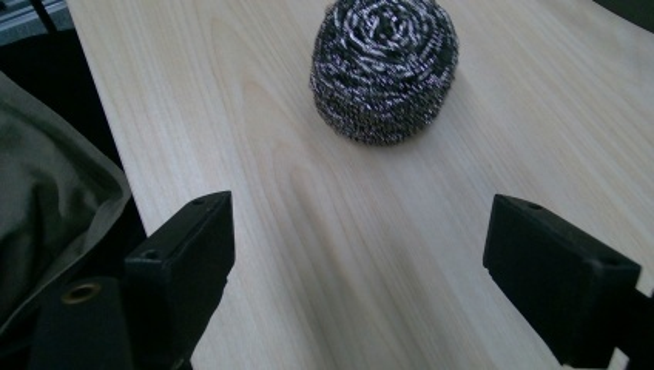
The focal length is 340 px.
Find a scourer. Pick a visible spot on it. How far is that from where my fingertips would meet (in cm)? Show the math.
Where the fingertips would meet: at (352, 210), depth ≈ 11.2 cm
Scourer: at (383, 70), depth ≈ 12.0 cm
Ahead = object depth - fingertip depth = 12.0 - 11.2 = 0.8 cm
Right of the fingertips ≈ 1.2 cm
Down from the fingertips ≈ -5.0 cm
Total distance = sqrt(ahead^2 + right^2 + down^2) = sqrt(0.8^2 + 1.2^2 + (-5.0)^2) = 5.2 cm
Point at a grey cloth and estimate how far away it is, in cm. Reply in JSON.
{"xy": [47, 201], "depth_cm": 24.3}
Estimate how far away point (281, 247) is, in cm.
14.5
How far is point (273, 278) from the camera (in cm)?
14.2
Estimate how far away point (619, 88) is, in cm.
15.6
